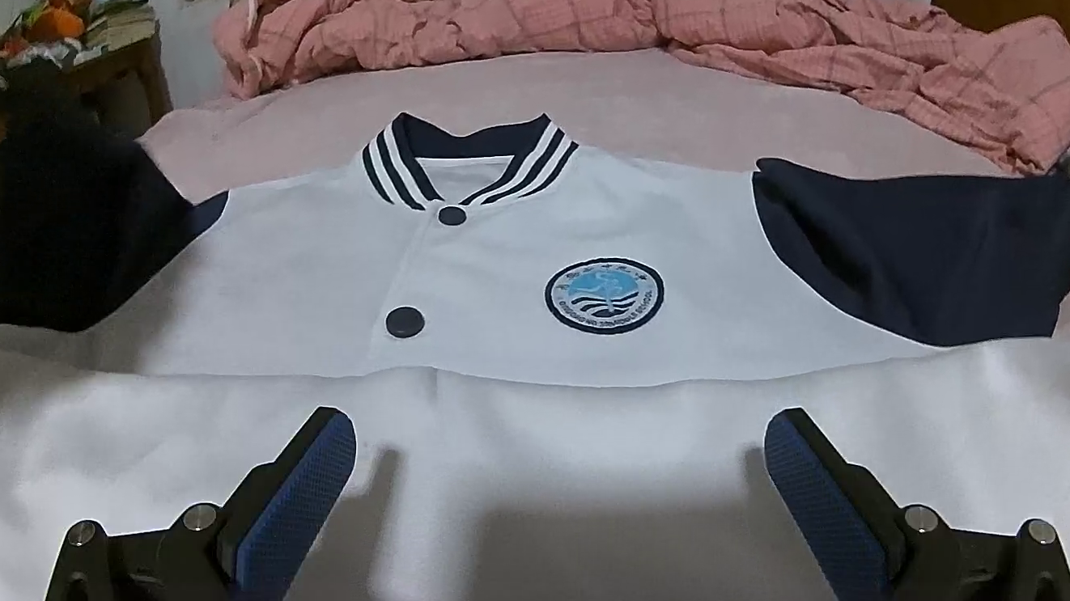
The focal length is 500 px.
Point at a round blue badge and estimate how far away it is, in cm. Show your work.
Pixel: (604, 296)
Edge pixels: (547, 296), (661, 296)
Size in pixels = 661 − 547 = 114 px
Physical size ≈ 5.7 cm
Distance = focal length × physical size ÷ size in pixels = 500 × 5.7 ÷ 114 = 25.0 cm
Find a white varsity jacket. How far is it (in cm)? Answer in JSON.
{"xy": [562, 240], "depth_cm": 29.8}
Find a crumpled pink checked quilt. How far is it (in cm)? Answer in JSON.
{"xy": [643, 14], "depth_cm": 87.9}
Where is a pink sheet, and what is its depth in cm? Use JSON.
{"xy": [643, 86], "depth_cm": 64.7}
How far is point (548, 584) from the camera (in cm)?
10.9
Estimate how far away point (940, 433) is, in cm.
11.6
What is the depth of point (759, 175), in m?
0.346
